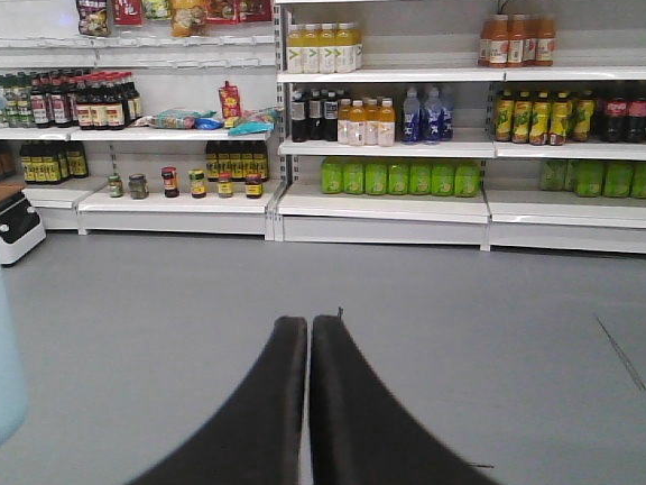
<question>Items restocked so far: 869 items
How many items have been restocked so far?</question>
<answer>So far, 869 items have been restocked.</answer>
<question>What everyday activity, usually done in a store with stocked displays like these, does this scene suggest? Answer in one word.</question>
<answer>Shopping</answer>
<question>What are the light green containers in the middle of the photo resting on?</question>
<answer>The light green containers are resting on a low white shelf.</answer>
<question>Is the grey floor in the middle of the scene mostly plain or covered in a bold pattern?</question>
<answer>The grey floor is mostly plain, with only a few dark marks on it.</answer>
<question>Tell me: the shelves located at [378, 202] or the spot at pixel [164, 380], which is nearer the camera?</question>
<answer>the spot at pixel [164, 380]</answer>
